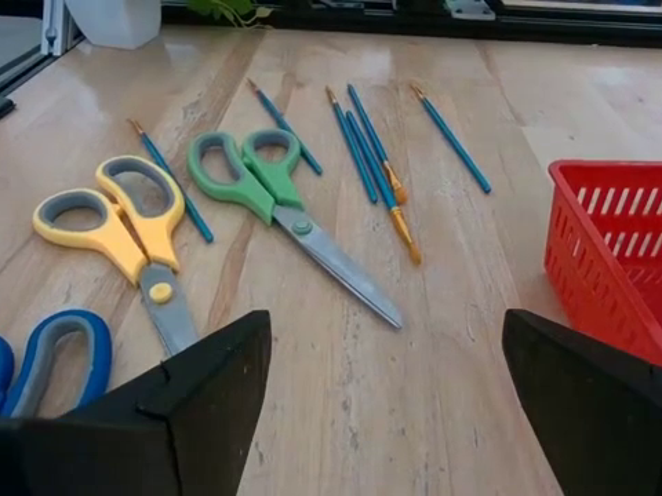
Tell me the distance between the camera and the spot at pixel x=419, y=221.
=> Roughly 26.3 cm.
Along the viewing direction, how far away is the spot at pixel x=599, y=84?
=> Roughly 42.3 cm.
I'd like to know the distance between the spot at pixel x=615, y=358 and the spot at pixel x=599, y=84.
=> Roughly 44.2 cm.
